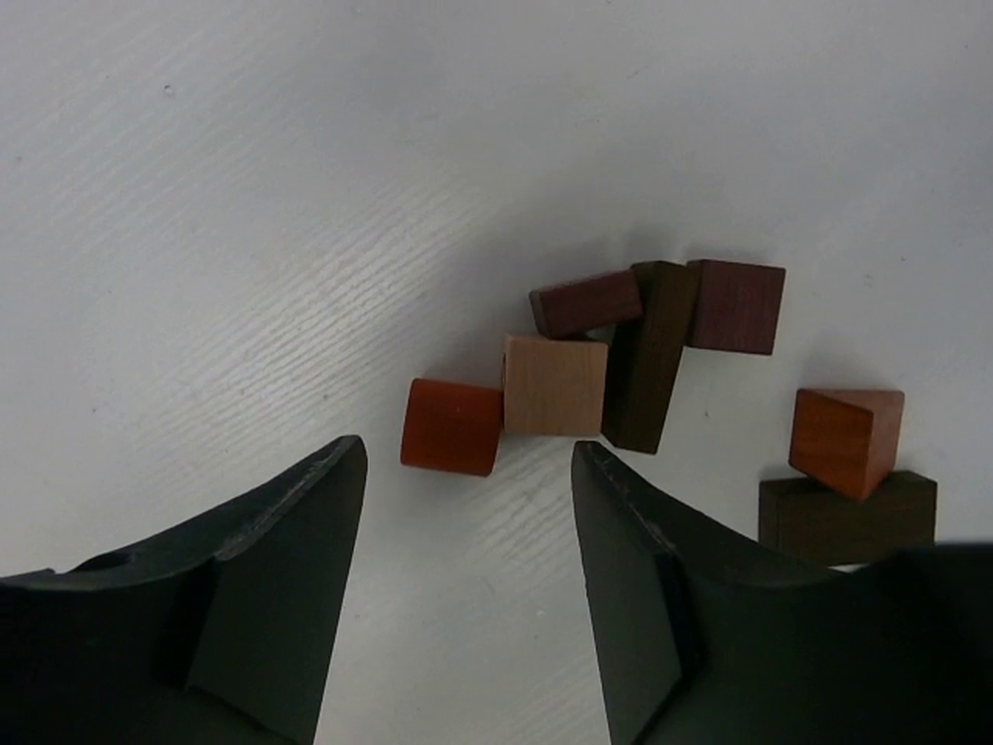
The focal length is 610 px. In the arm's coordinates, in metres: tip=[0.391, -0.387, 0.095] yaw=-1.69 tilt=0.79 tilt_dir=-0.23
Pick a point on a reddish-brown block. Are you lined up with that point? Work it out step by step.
Reddish-brown block: pixel (453, 422)
Spot straight below the gripper: (459, 424)
Gap right in the image ≈ -0.002 m
Gap up in the image ≈ 0.001 m
Image right, in the arm's axes = (cos(yaw), sin(yaw)) = (cos(-1.69), sin(-1.69)) = (-0.119, -0.993)
Image up, in the arm's axes = (-sin(yaw), cos(yaw)) = (0.993, -0.119)
Move = gap right · image right + gap up · image up = -0.002 · (-0.119, -0.993) + 0.001 · (0.993, -0.119) = (0.001, 0.002) m
New position = tip + move = (0.391, -0.387) + (0.001, 0.002) = (0.392, -0.385) m
Distance to move = √(0.001² + 0.002²) = 0.002 m
Lined up (within 0.02 m)? 0.002 < 0.02, so yes
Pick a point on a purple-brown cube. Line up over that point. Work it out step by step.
Purple-brown cube: pixel (574, 309)
Spot straight below the gripper: (459, 424)
Gap right in the image ≈ 0.034 m
Gap up in the image ≈ 0.035 m
Image right, in the arm's axes = (cos(yaw), sin(yaw)) = (cos(-1.69), sin(-1.69)) = (-0.119, -0.993)
Image up, in the arm's axes = (-sin(yaw), cos(yaw)) = (0.993, -0.119)
Move = gap right · image right + gap up · image up = 0.034 · (-0.119, -0.993) + 0.035 · (0.993, -0.119) = (0.031, -0.038) m
New position = tip + move = (0.391, -0.387) + (0.031, -0.038) = (0.422, -0.425) m
Distance to move = √(0.031² + (-0.038)²) = 0.049 m
Lined up to begin with (within 0.02 m)? 0.049 ≥ 0.02, so no
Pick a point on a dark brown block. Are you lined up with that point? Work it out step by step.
Dark brown block: pixel (826, 528)
Spot straight below the gripper: (459, 424)
Gap right in the image ≈ 0.130 m
Gap up in the image ≈ -0.041 m
Image right, in the arm's axes = (cos(yaw), sin(yaw)) = (cos(-1.69), sin(-1.69)) = (-0.119, -0.993)
Image up, in the arm's axes = (-sin(yaw), cos(yaw)) = (0.993, -0.119)
Move = gap right · image right + gap up · image up = 0.130 · (-0.119, -0.993) + (-0.041) · (0.993, -0.119) = (-0.056, -0.124) m
New position = tip + move = (0.391, -0.387) + (-0.056, -0.124) = (0.335, -0.511) m
Distance to move = √((-0.056)² + (-0.124)²) = 0.136 m
Lined up (within 0.02 m)? 0.136 ≥ 0.02, so no
